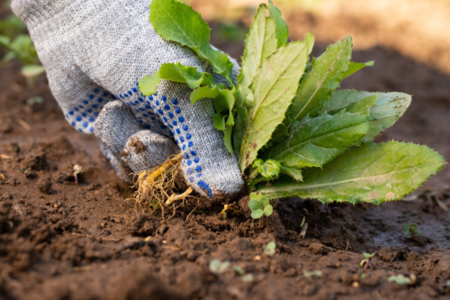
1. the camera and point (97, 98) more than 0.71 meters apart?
no
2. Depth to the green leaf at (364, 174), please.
about 0.301 meters
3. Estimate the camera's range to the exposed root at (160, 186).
about 0.316 meters
